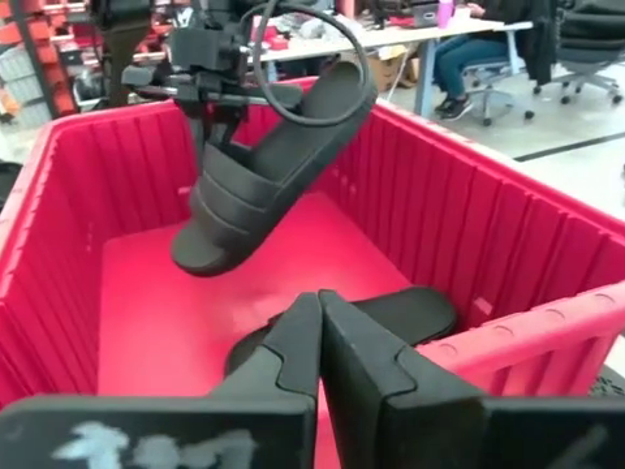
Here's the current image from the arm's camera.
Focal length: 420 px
[INFO] point (134, 141) minus point (568, 239) depth (metres): 0.26
[INFO] point (44, 39) camera range (metres): 2.21
[INFO] point (574, 85) vs point (33, 63) depth delta (metres): 1.63
[INFO] point (288, 192) depth from viewpoint (metres): 0.36
[INFO] estimated 3D distance, point (288, 192) to point (568, 239) (metres): 0.21
[INFO] true distance point (574, 85) to point (33, 63) (metres): 4.27
